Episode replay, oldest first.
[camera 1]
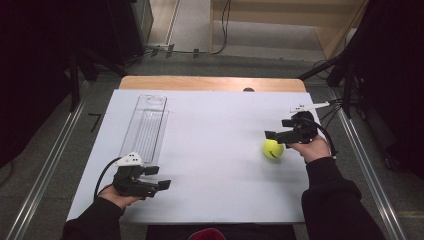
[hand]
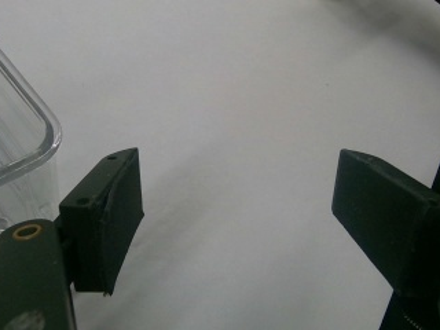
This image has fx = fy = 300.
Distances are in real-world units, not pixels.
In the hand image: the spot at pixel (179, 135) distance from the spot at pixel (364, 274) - 5.4 inches
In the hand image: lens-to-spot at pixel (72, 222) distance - 2.5 inches
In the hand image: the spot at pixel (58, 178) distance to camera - 5.6 inches
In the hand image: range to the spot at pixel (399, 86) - 11.9 inches
